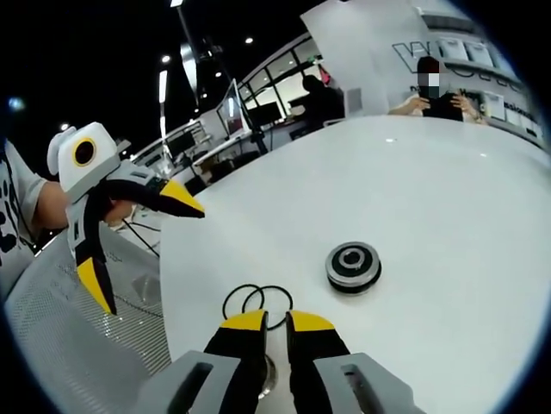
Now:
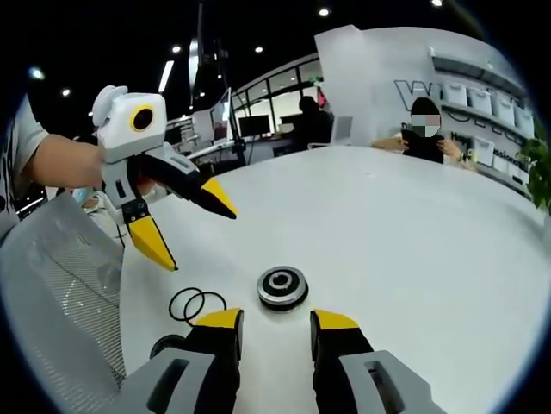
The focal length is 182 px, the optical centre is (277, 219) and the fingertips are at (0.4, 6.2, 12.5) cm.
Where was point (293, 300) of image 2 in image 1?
[367, 280]
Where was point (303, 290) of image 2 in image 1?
[377, 268]
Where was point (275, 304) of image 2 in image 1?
[347, 286]
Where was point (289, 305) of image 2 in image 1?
[363, 286]
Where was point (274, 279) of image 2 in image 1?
[344, 257]
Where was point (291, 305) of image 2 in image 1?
[365, 286]
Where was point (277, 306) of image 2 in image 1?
[350, 288]
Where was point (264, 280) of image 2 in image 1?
[333, 260]
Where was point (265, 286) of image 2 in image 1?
[335, 267]
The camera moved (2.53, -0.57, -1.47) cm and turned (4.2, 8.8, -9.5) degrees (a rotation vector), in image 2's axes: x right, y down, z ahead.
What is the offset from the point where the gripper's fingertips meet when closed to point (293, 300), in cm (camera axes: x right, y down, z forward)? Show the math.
Match in image 1: (367, 280)
Lens distortion: too large to triangulate
Depth by eye ≈ 13.4 cm
Right of the camera ≈ 1.3 cm
Down from the camera ≈ 6.4 cm
Offset = (right, down, depth) - fingertips = (1.3, 6.4, 13.4) - (0.4, 6.2, 12.5) = (0.9, 0.2, 0.9) cm
Between the fingers? maybe
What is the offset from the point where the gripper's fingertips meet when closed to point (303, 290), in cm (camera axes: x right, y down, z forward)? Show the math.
Match in image 1: (377, 268)
Lens distortion: too large to triangulate
Depth by eye ≈ 14.0 cm
Right of the camera ≈ 2.1 cm
Down from the camera ≈ 5.8 cm
Offset = (right, down, depth) - fingertips = (2.1, 5.8, 14.0) - (0.4, 6.2, 12.5) = (1.7, -0.4, 1.5) cm
Between the fingers? maybe
